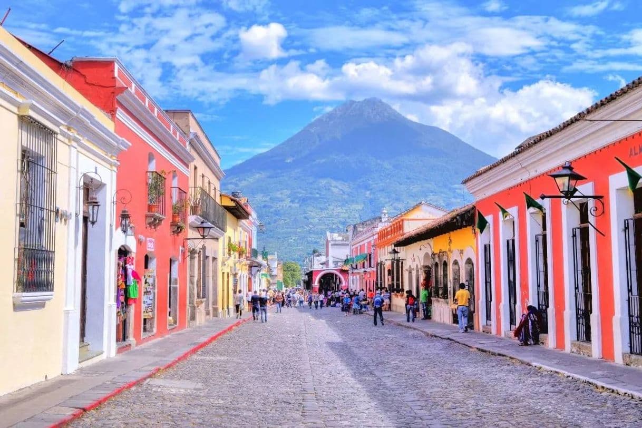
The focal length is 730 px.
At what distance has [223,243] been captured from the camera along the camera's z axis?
108 feet

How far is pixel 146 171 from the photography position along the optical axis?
653 inches

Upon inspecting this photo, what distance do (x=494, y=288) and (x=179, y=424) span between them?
44.8 feet

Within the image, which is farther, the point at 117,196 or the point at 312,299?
the point at 312,299

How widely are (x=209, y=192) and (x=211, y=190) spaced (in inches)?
22.4

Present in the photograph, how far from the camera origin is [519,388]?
9.76 meters

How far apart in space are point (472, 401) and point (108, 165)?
7.99 m

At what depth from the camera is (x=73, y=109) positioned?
35.2 ft

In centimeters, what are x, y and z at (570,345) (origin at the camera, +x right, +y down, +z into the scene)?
(483, 254, 1407)

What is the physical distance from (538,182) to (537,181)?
3 centimetres

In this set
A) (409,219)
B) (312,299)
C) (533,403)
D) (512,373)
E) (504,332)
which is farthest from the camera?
(312,299)

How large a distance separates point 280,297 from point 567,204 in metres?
33.3

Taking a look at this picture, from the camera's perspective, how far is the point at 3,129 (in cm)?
859

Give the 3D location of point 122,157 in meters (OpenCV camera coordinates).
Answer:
(-3.97, -1.12, 14.55)

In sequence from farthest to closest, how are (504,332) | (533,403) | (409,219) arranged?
(409,219) > (504,332) > (533,403)

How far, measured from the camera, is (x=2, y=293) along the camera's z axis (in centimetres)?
857

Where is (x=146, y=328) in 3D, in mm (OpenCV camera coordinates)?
(-4245, 2794, 17719)

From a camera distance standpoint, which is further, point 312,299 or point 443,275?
point 312,299

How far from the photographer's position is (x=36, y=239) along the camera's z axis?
974 centimetres

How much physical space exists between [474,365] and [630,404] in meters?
4.67

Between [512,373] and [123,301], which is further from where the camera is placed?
[123,301]

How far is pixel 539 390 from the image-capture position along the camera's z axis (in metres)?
9.57

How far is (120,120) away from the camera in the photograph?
14.4 m
